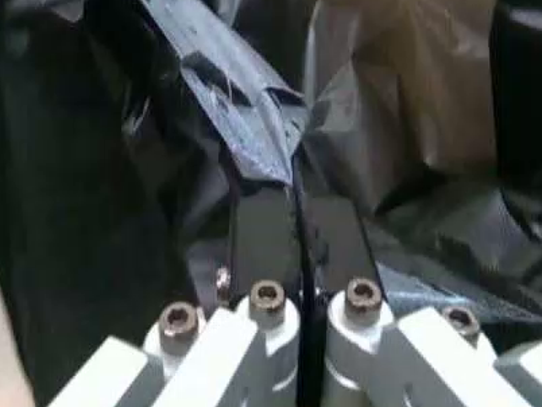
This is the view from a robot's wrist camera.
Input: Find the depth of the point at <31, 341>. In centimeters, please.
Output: 35.8 cm.
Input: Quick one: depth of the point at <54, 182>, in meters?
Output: 0.324 m.
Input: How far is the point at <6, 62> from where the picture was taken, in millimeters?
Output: 311 mm.
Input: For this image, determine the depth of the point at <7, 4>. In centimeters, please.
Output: 30.2 cm.
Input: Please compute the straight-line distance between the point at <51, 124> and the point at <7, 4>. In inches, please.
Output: 2.8 in.
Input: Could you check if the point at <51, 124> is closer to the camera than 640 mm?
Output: Yes.
